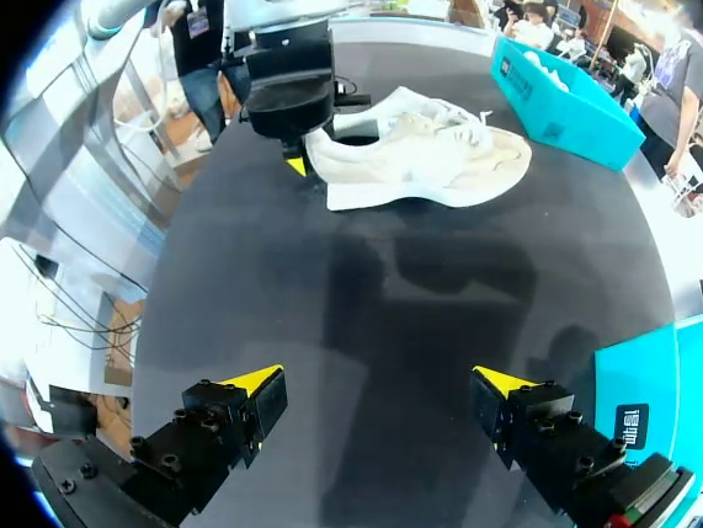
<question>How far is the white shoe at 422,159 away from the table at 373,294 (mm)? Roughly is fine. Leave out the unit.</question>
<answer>165</answer>
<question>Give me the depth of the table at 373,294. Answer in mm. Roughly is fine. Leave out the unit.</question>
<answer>281</answer>
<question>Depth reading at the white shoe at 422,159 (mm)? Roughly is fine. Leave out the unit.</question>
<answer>274</answer>
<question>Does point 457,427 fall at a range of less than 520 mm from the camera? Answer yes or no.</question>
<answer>yes</answer>
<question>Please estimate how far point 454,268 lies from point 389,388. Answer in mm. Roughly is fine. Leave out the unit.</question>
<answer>154</answer>
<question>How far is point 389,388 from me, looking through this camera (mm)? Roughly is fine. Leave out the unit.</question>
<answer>237</answer>
